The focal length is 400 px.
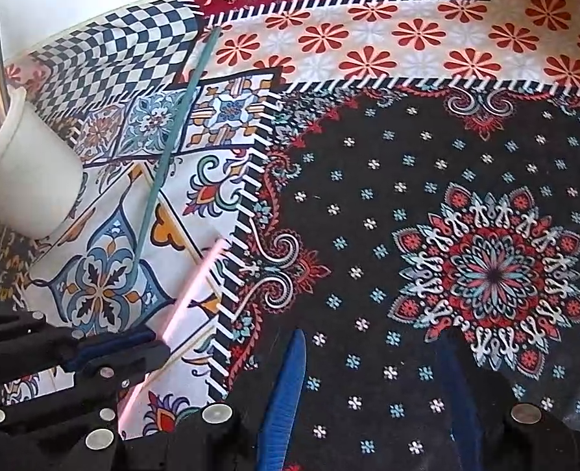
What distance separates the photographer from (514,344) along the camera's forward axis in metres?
0.164

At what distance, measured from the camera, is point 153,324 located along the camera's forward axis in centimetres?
22.8

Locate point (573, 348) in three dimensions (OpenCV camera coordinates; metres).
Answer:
(0.134, 0.056, 0.152)

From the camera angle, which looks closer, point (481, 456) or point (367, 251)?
point (481, 456)

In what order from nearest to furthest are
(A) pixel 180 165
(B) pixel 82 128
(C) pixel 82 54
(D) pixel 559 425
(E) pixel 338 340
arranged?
1. (D) pixel 559 425
2. (E) pixel 338 340
3. (A) pixel 180 165
4. (B) pixel 82 128
5. (C) pixel 82 54

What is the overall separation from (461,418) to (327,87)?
23.2 centimetres

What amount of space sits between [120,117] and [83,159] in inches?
1.92

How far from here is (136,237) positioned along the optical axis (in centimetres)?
25.8

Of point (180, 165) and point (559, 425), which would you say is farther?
point (180, 165)

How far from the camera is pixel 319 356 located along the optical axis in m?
0.192

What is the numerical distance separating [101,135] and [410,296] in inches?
11.20

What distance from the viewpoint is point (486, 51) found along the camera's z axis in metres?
0.238

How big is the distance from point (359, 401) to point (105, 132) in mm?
291

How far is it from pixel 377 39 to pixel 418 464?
0.274 m

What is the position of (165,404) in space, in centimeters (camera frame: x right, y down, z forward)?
(-7.4, 9.3, 20.5)

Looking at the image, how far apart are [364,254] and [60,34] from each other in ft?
1.399

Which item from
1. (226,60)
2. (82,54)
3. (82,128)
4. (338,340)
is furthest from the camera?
(82,54)

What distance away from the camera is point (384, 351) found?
0.183 m

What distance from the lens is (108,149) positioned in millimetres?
306

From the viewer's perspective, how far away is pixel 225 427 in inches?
2.89

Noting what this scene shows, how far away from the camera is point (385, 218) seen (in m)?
0.210

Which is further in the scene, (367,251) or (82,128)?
(82,128)

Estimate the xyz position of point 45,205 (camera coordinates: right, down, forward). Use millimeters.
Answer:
(-193, -23, 270)
